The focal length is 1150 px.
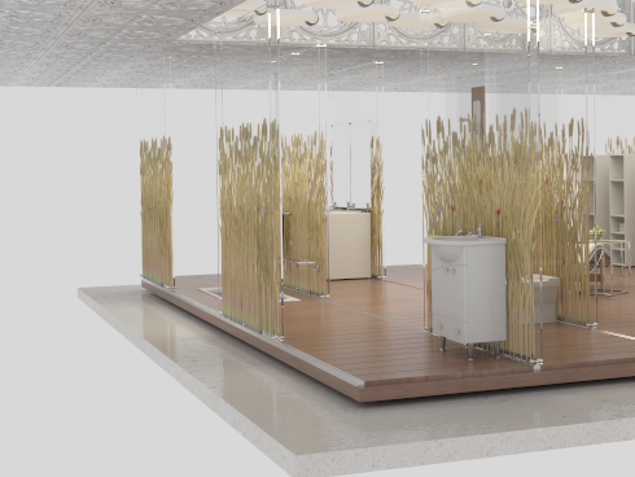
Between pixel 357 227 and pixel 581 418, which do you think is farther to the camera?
pixel 357 227

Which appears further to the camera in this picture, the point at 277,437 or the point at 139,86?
the point at 139,86

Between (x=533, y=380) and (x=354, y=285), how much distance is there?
568cm

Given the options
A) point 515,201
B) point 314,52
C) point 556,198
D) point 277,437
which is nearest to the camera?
point 277,437

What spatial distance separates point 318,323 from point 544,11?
259 inches

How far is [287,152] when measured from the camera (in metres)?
12.8

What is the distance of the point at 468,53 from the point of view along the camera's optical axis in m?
8.32

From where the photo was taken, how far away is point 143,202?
14374mm

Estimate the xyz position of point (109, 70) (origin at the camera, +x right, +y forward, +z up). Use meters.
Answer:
(-2.99, 16.81, 2.43)

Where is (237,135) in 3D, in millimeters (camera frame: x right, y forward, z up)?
(-671, 9797, 875)

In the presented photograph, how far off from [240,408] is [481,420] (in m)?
1.54

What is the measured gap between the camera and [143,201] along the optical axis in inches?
566

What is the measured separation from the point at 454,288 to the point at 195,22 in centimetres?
474

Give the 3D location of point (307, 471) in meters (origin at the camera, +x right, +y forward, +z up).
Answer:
(-0.05, 6.11, -1.22)

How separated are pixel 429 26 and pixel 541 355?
2.87 metres

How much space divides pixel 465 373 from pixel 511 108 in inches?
71.6

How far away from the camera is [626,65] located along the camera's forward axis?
53.8ft

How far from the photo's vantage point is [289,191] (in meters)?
12.8

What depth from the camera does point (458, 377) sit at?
743 cm

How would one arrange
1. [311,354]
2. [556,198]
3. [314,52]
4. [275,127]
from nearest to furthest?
[311,354]
[275,127]
[556,198]
[314,52]

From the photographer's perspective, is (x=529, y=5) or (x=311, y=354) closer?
(x=529, y=5)

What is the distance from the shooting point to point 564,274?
31.4ft

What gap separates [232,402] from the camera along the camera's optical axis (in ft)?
24.7
